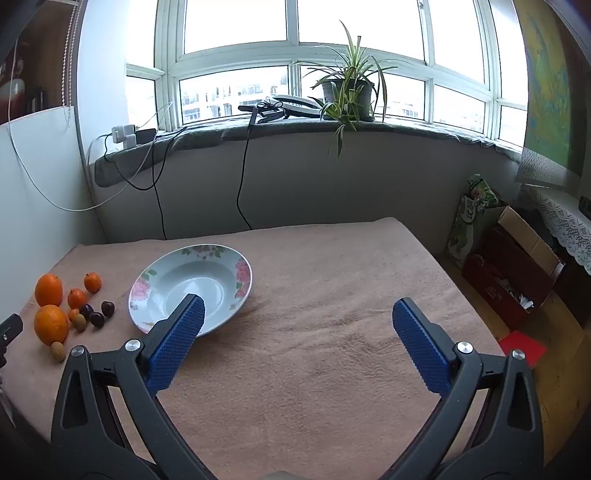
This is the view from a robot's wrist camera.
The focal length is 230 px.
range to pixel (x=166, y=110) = 98.0 centimetres
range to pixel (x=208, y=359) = 20.3 centimetres
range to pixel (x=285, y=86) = 109.3 centimetres
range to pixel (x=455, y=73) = 99.9 centimetres
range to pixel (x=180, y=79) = 95.3 centimetres
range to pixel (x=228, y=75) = 101.0 centimetres
